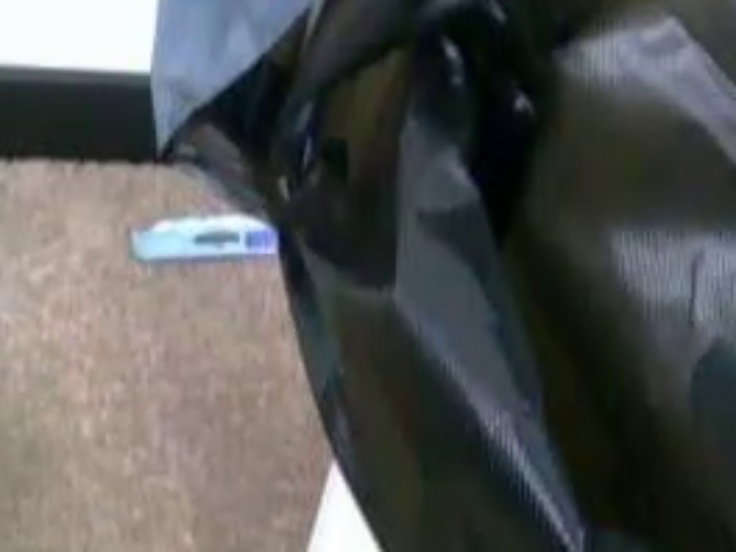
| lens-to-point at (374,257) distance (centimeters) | 21.7 |
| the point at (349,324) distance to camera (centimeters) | 22.1 |
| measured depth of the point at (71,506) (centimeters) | 44.3 |
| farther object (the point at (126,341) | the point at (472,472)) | point at (126,341) |
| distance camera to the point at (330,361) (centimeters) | 23.0 |
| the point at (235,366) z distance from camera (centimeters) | 52.7 |
